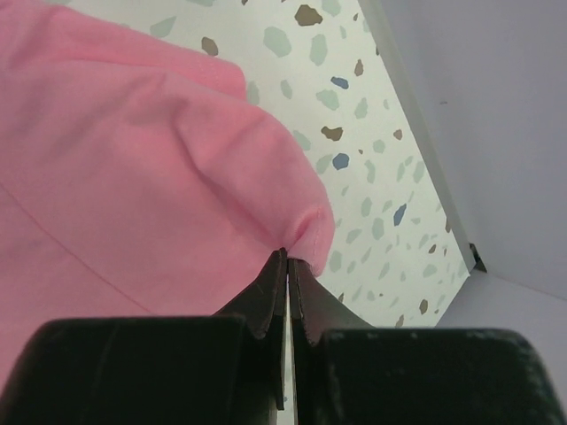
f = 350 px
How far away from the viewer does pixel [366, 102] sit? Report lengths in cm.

about 25.5 centimetres

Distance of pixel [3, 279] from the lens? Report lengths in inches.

about 5.9 inches

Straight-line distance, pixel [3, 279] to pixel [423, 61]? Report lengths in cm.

about 29.5 centimetres

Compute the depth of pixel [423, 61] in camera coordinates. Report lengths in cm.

about 26.7 centimetres

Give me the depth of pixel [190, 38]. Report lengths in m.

about 0.175 metres

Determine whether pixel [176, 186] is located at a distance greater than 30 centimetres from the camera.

no

